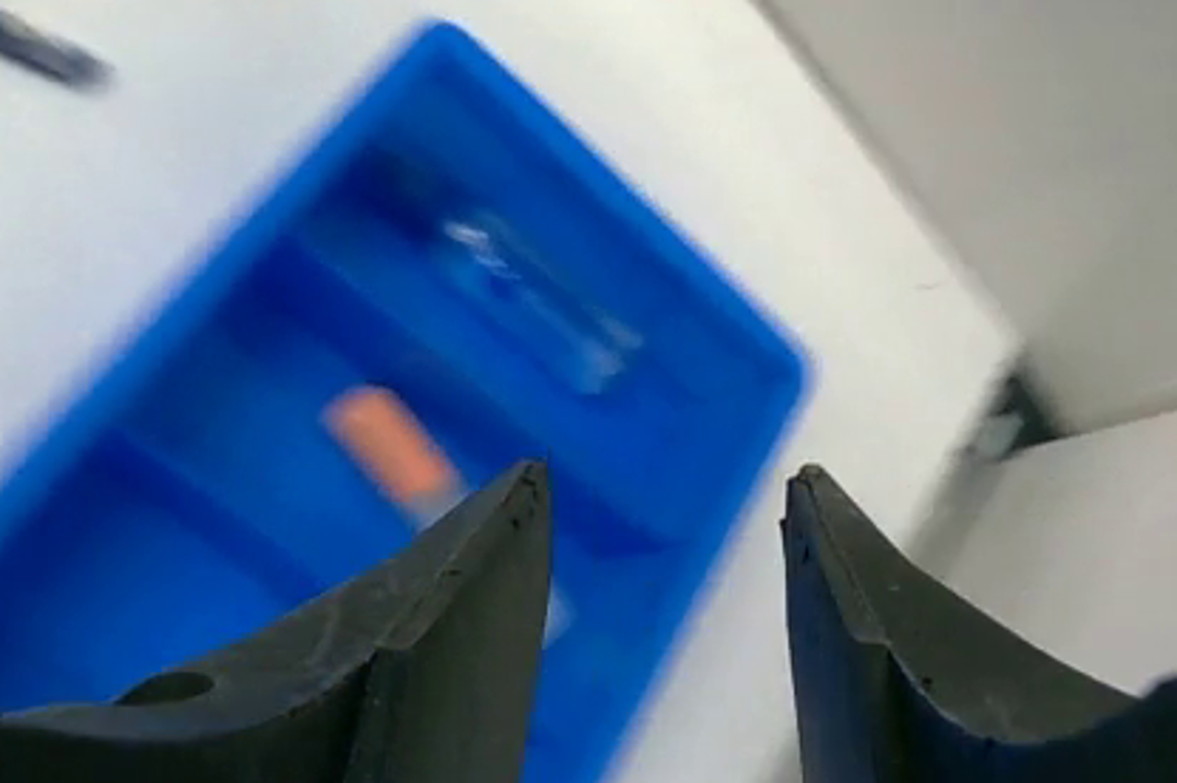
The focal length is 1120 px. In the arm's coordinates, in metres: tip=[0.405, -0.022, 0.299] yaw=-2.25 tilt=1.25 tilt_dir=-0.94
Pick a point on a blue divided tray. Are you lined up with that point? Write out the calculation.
Blue divided tray: pixel (89, 582)
Going straight down, the gripper lands at: (164, 596)
Gap right in the image ≈ -0.023 m
Gap up in the image ≈ 0.003 m
Image right, in the arm's axes = (cos(yaw), sin(yaw)) = (cos(-2.25), sin(-2.25)) = (-0.628, -0.778)
Image up, in the arm's axes = (-sin(yaw), cos(yaw)) = (0.778, -0.628)
Move = gap right × image right + gap up × image up = -0.023 × (-0.628, -0.778) + 0.003 × (0.778, -0.628) = (0.017, 0.016) m
Goal = tip + move = (0.405, -0.022) + (0.017, 0.016) = (0.422, -0.006) m
Length of the move = √(0.017² + 0.016²) = 0.023 m
Lined up (within 0.02 m)? 0.023 ≥ 0.02, so no
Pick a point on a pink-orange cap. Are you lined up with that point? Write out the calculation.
Pink-orange cap: pixel (384, 446)
Going straight down, the gripper lands at: (164, 596)
Gap right in the image ≈ 0.062 m
Gap up in the image ≈ 0.055 m
Image right, in the arm's axes = (cos(yaw), sin(yaw)) = (cos(-2.25), sin(-2.25)) = (-0.628, -0.778)
Image up, in the arm's axes = (-sin(yaw), cos(yaw)) = (0.778, -0.628)
Move = gap right × image right + gap up × image up = 0.062 × (-0.628, -0.778) + 0.055 × (0.778, -0.628) = (0.004, -0.083) m
Goal = tip + move = (0.405, -0.022) + (0.004, -0.083) = (0.409, -0.105) m
Length of the move = √(0.004² + (-0.083)²) = 0.083 m
Lined up (within 0.02 m)? 0.083 ≥ 0.02, so no
